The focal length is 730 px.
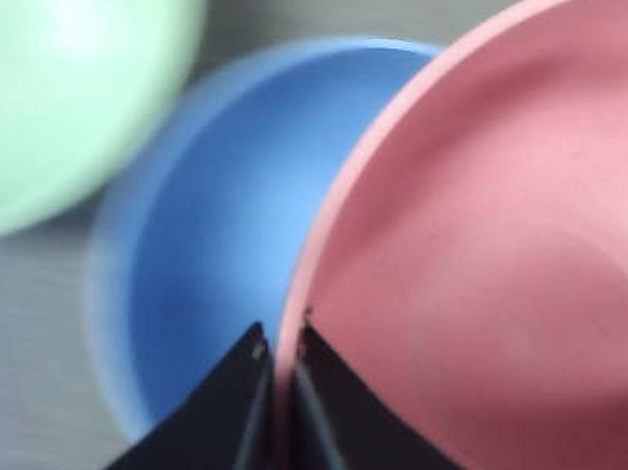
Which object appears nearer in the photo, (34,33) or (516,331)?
(516,331)

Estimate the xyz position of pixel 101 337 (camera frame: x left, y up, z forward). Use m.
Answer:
(0.077, -0.037, 0.262)

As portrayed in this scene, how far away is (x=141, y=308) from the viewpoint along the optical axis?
0.24m

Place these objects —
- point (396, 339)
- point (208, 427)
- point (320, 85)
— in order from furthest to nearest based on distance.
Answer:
1. point (320, 85)
2. point (396, 339)
3. point (208, 427)

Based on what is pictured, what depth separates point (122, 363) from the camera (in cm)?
23.0

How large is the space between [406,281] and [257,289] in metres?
0.11

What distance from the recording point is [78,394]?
26.0 cm

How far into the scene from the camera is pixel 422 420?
16.0 centimetres

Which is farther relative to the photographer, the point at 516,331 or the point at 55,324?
the point at 55,324

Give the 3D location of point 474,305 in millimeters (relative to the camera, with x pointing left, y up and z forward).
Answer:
(-36, -16, 166)

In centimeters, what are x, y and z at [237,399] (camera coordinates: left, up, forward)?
(1.0, -2.2, 10.0)

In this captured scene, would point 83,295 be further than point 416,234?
Yes

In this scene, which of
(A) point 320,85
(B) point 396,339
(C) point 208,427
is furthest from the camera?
(A) point 320,85

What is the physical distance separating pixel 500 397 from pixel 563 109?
6.4cm

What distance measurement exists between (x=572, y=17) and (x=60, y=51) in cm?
19.3

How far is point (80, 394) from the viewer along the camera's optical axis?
0.26m

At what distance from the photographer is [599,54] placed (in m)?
0.14

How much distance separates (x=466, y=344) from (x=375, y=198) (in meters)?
0.04

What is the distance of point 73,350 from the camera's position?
10.25 inches

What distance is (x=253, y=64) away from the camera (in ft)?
0.90

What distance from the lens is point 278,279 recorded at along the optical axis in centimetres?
26.6

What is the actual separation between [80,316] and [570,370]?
0.17 metres

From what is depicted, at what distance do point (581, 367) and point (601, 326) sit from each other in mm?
10
